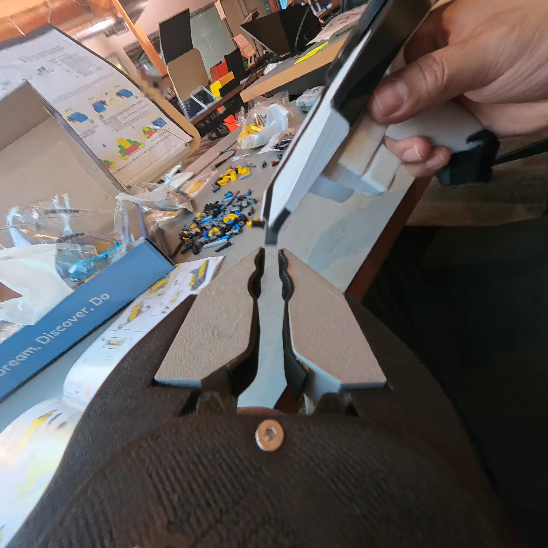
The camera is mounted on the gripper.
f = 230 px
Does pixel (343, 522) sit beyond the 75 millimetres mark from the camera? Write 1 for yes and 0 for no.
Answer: 0
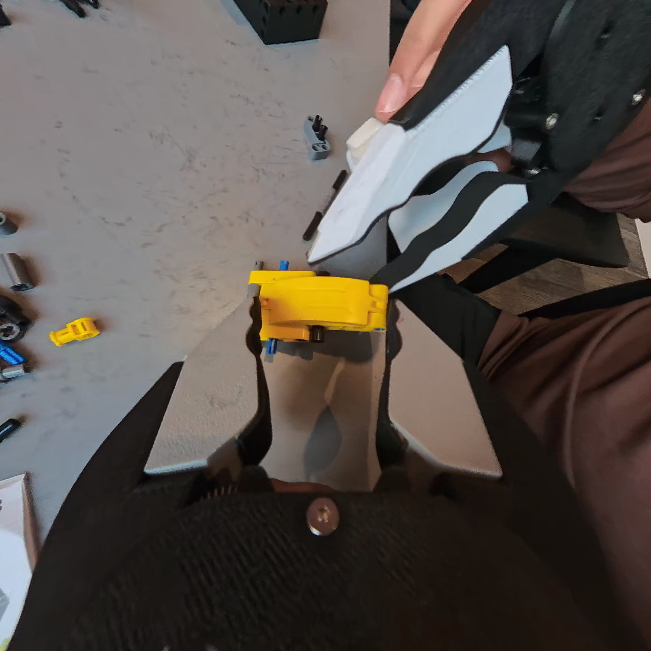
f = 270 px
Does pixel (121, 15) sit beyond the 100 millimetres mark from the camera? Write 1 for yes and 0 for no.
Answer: 1
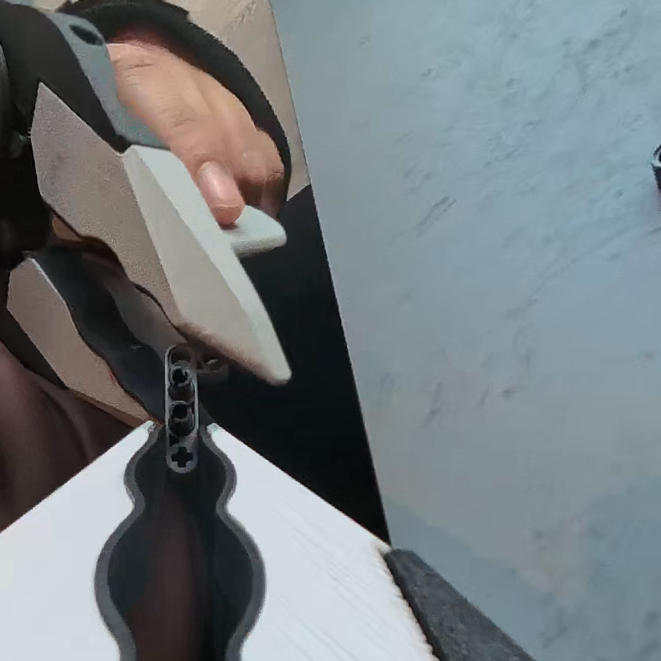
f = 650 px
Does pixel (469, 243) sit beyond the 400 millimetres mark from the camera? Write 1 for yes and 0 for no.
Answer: 0
